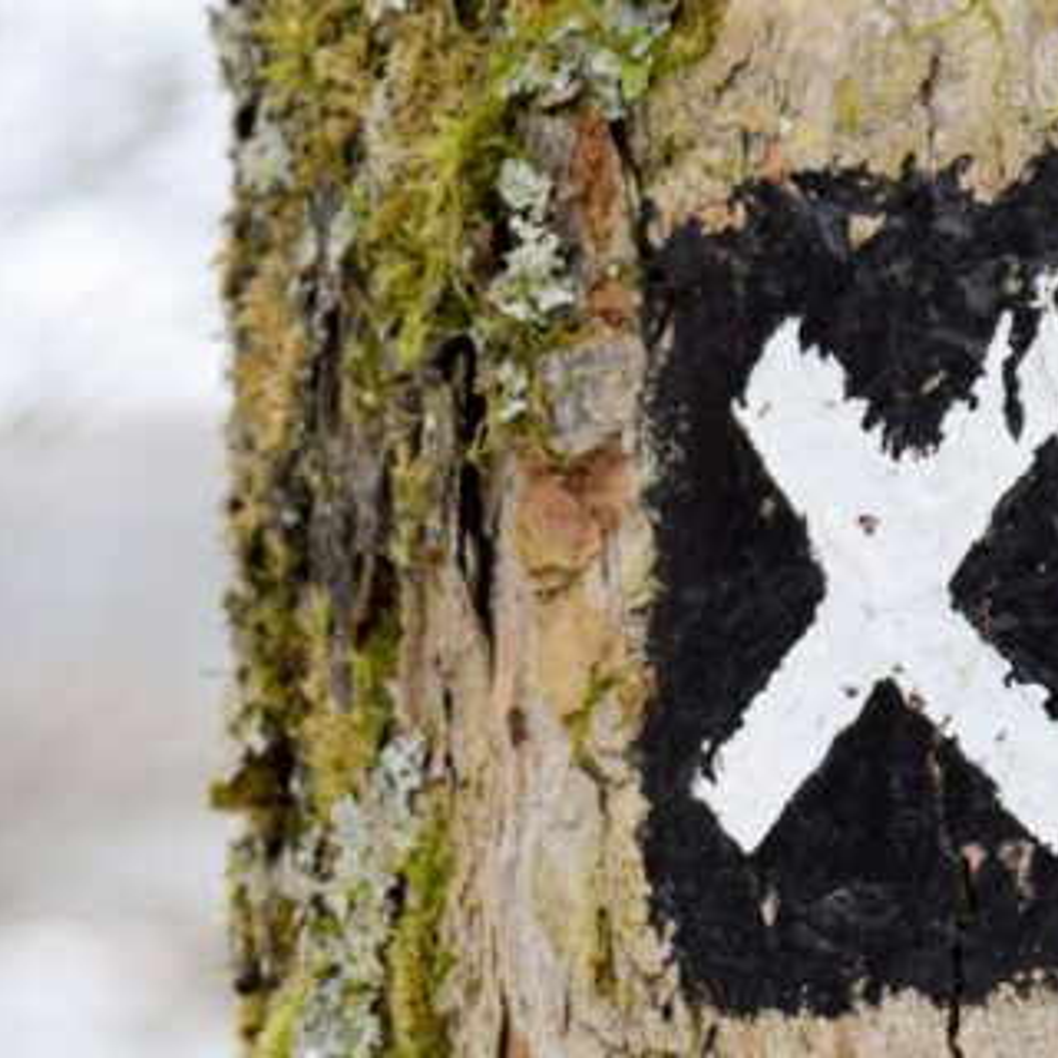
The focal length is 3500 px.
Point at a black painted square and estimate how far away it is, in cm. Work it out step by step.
Location: (1023, 583)
Endpoints: (871, 1000), (950, 173)
Span in the image = √((950 − 871)² + (1000 − 173)²) = 831 px
Real span ≈ 14.5 cm
Distance = focal length × real span / span in the image = 3500 × 14.5 / 831 = 61.1 cm
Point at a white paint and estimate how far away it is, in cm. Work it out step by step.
Location: (907, 570)
Endpoints: (755, 841), (1046, 272)
Span in the image = √((1046 − 755)² + (841 − 272)²) = 639 px
Real span ≈ 11.2 cm
Distance = focal length × real span / span in the image = 3500 × 11.2 / 639 = 61.3 cm
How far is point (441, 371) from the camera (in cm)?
67.5
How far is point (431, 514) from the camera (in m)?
0.683
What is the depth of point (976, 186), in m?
0.603
